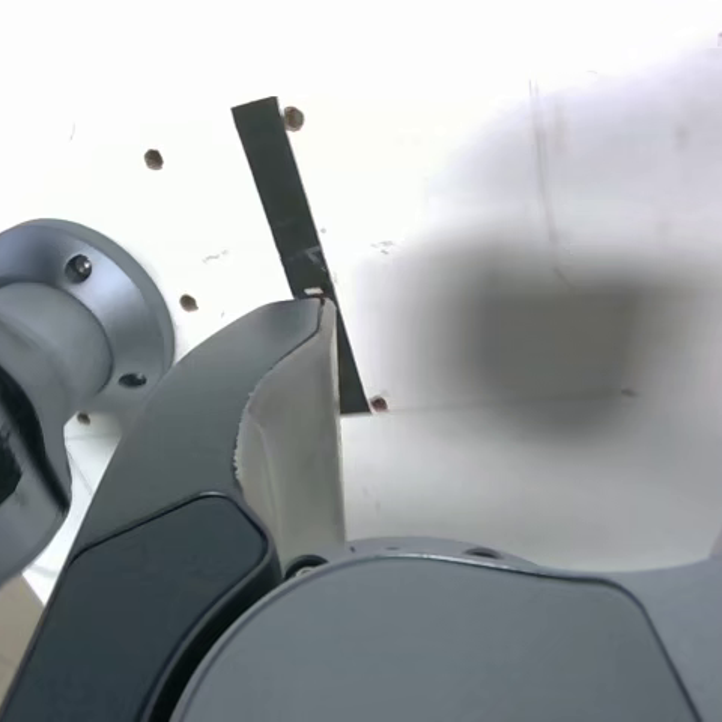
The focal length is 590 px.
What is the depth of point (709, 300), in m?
0.23
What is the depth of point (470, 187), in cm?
22.7
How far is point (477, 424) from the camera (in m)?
0.28
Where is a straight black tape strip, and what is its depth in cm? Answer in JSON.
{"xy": [289, 211], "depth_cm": 24.8}
